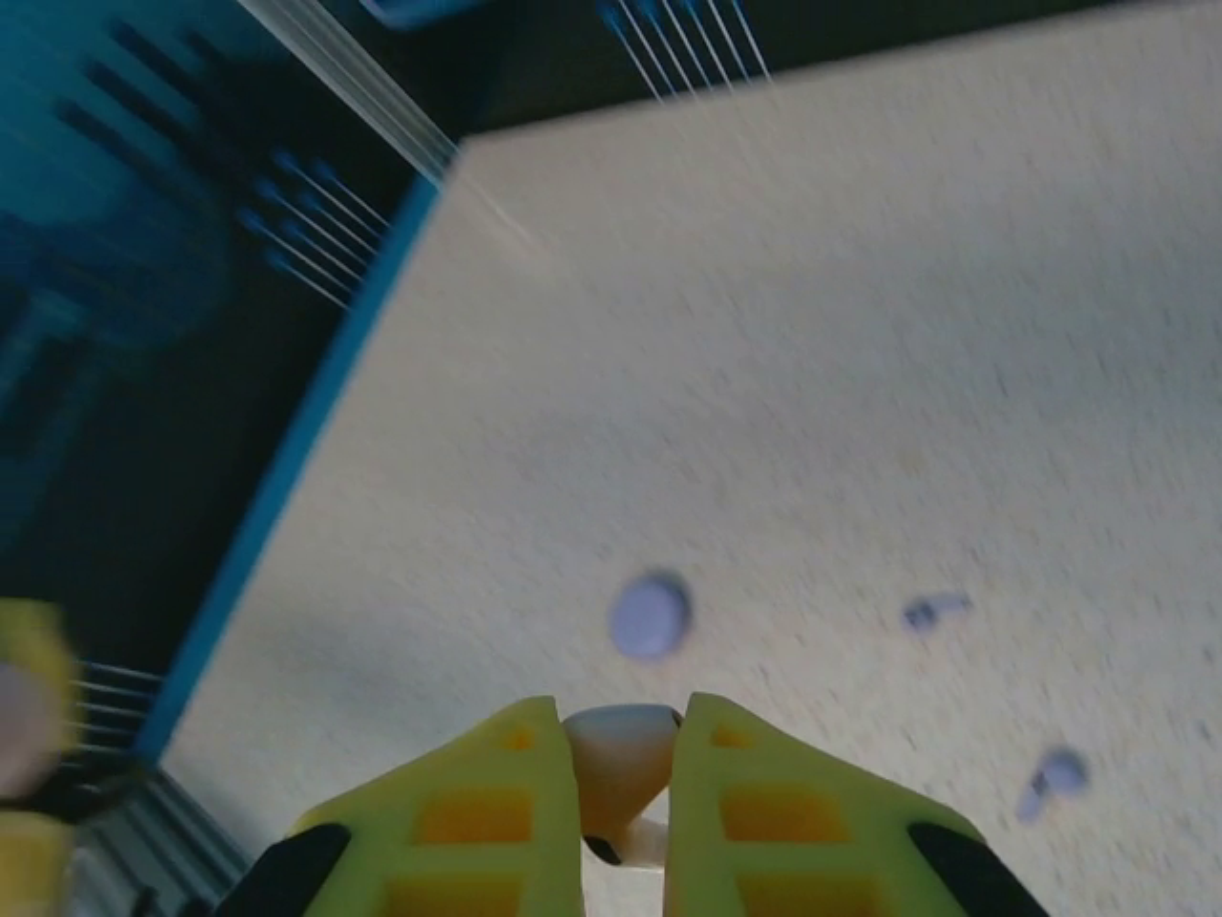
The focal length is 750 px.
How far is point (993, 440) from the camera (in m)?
0.39
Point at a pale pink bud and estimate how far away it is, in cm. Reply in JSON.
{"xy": [621, 736], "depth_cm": 9.2}
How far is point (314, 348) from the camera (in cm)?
81.7
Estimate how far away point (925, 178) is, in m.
0.48
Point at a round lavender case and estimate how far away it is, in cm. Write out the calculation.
Position in the image: (650, 616)
Endpoints: (610, 615), (692, 615)
Apparent size = 692 - 610 = 82 px
Physical size ≈ 5.2 cm
Distance = focal length × physical size / apparent size = 750 × 5.2 / 82 = 47.6 cm
